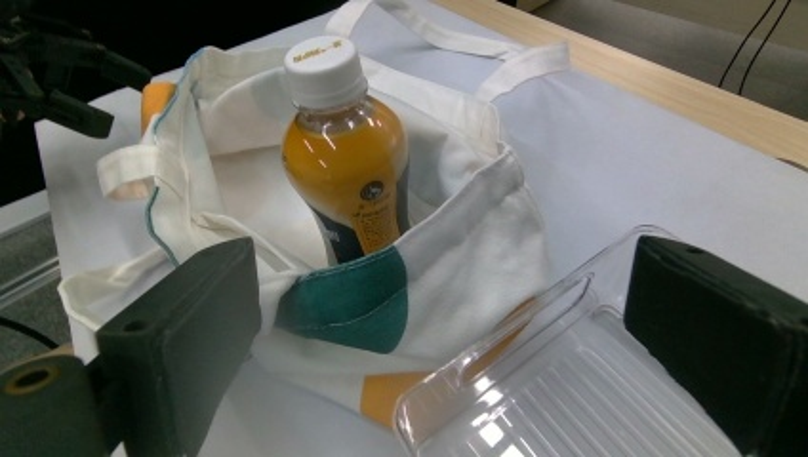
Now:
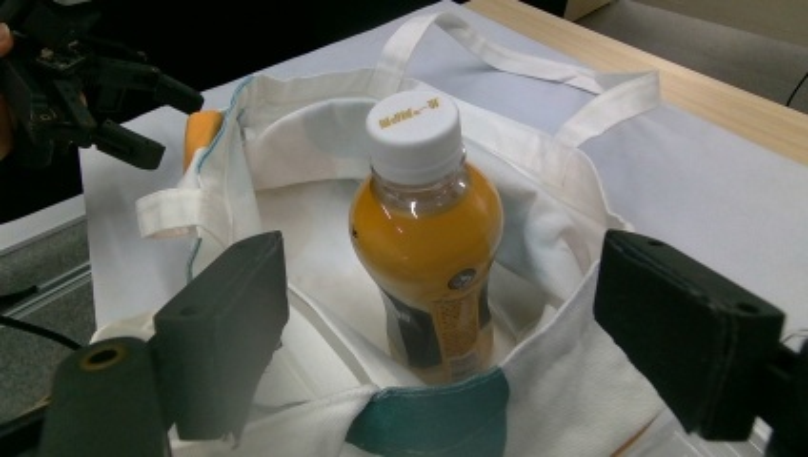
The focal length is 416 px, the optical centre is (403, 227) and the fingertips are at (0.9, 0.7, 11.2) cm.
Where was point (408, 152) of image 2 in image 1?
[315, 79]
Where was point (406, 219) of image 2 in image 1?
[322, 141]
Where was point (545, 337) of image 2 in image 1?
[433, 225]
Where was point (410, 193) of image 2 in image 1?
[320, 115]
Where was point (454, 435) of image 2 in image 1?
[364, 306]
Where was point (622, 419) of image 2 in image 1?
[503, 297]
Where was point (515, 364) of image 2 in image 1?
[407, 244]
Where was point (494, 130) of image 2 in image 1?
[427, 95]
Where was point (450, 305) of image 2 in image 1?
[369, 219]
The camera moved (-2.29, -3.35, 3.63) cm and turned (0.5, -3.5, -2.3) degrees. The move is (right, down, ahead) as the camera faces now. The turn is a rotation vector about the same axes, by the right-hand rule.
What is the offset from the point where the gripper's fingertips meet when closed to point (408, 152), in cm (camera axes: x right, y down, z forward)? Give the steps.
Match in image 1: (315, 79)
Lens distortion: small
Corrected for the turn = (315, 79) rotated by (-0.5, 3.5, 2.3) degrees = (347, 82)
Disparity in y = 82 - 152 = -70 px
Pixels from centre = 82 - 227 = -145 px
Depth = (focal length * move down - pixels from centre * move ahead) / disparity = (416 * (-3.35) - (-145) * 3.63) / (-70) = (-1393.6 - (-526.35)) / (-70) = -867.25 / (-70) = 12.4 cm
Right of the camera = (x - centre x) * depth / focal length = (408 - 403) * 12.4 / 416 = 0.1 cm
Down from the camera = (y - centre y) * depth / focal length = (152 - 227) * 12.4 / 416 = -2.2 cm
From the fingertips = (right, down, depth) - fingertips = (0.1, -2.2, 12.4) - (0.9, 0.7, 11.2) = (-0.8, -2.9, 1.2) cm
Would the fingertips close on that exact spot? no
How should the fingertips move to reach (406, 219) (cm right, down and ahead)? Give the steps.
Match in image 1: (322, 141)
Lens distortion: small
Corrected for the turn = (322, 141) rotated by (-0.5, 3.5, 2.3) degrees = (352, 143)
Disparity in y = 143 - 219 = -76 px
Pixels from centre = 143 - 227 = -84 px
Depth = (focal length * move down - pixels from centre * move ahead) / disparity = (416 * (-3.35) - (-84) * 3.63) / (-76) = (-1393.6 - (-304.92)) / (-76) = -1088.68 / (-76) = 14.3 cm
Right of the camera = (x - centre x) * depth / focal length = (406 - 403) * 14.3 / 416 = 0.1 cm
Down from the camera = (y - centre y) * depth / focal length = (219 - 227) * 14.3 / 416 = -0.3 cm
From the fingertips = (right, down, depth) - fingertips = (0.1, -0.3, 14.3) - (0.9, 0.7, 11.2) = (-0.8, -1.0, 3.1) cm
Would the fingertips close on that exact spot? no
